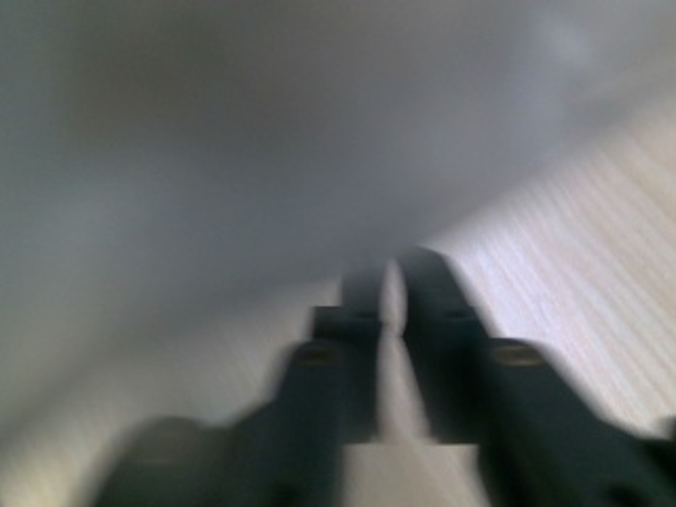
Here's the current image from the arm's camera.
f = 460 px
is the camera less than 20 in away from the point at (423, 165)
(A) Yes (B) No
(A)
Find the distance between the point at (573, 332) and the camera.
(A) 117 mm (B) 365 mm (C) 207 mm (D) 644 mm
(C)
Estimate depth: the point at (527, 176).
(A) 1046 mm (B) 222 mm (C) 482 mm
(B)
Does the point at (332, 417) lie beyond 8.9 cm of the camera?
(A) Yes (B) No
(B)
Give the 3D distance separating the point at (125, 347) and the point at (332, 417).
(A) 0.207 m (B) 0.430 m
(A)
